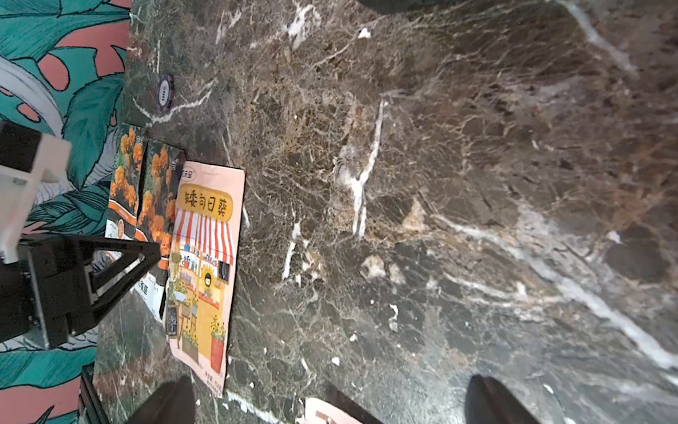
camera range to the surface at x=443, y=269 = 17.9 centimetres.
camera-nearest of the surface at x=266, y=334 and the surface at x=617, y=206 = The surface at x=617, y=206.
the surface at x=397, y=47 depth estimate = 19.6 centimetres.
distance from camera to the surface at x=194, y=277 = 35.0 centimetres.
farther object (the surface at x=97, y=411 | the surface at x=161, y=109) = The surface at x=97, y=411.
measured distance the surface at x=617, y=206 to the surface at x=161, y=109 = 42.6 centimetres.
